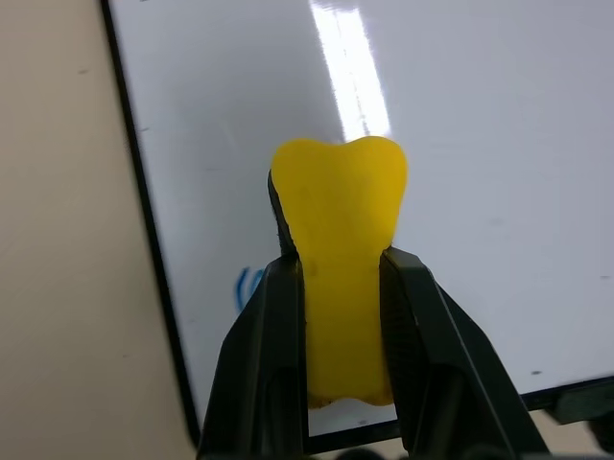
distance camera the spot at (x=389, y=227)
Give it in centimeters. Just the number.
9.4
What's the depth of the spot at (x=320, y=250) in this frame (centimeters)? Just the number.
9.1
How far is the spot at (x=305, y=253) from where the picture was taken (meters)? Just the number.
0.091
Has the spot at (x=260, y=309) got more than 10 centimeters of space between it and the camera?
nope
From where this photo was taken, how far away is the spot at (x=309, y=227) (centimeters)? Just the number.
9.1
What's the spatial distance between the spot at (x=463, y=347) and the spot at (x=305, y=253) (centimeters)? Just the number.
4.0
